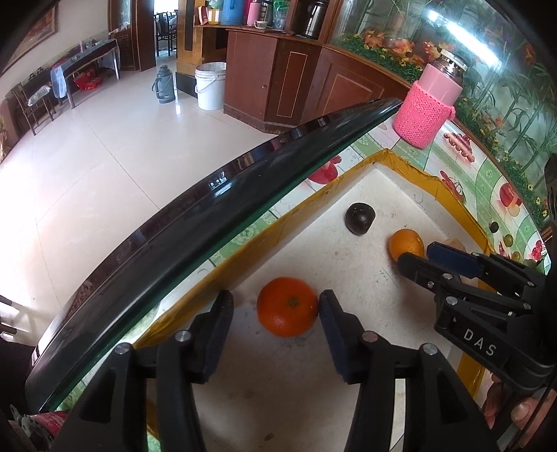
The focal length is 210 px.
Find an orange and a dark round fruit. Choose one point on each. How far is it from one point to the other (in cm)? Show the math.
Orange: at (287, 303), depth ≈ 10.6 cm
Dark round fruit: at (358, 218), depth ≈ 15.5 cm
Offset across the image ≈ 7.6 cm
Depth offset = 15.5 − 10.6 = 4.9 cm
Straight-line distance = √(offset across the image² + depth offset²) = √(7.6² + 4.9²) = 9.0 cm
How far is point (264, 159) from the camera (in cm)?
18.6
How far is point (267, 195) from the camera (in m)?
0.16
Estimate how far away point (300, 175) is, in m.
0.18
